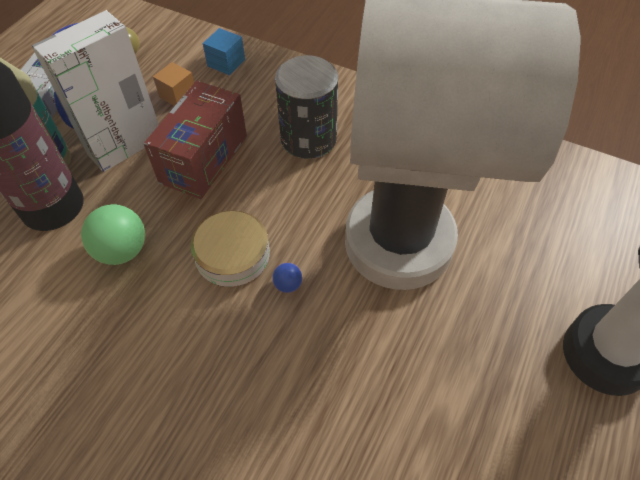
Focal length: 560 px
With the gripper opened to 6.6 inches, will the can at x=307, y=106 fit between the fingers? yes
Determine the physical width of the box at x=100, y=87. ~3.7 inches
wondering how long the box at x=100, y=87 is ~6.8 inches
